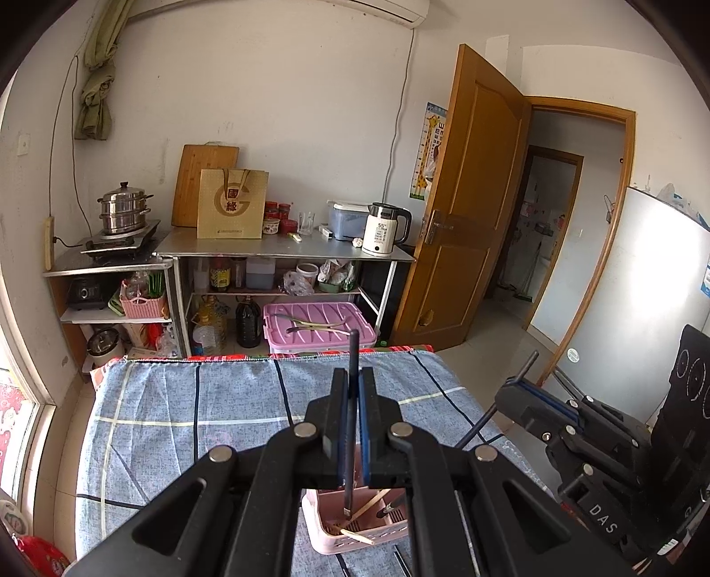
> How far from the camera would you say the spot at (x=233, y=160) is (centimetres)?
114.7 centimetres
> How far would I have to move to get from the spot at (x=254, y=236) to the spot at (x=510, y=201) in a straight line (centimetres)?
159.8 centimetres
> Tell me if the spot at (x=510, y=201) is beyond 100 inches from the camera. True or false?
false
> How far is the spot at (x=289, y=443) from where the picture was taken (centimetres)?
7.3 centimetres
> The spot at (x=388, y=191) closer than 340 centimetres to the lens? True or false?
true
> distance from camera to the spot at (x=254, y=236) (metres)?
1.184 metres
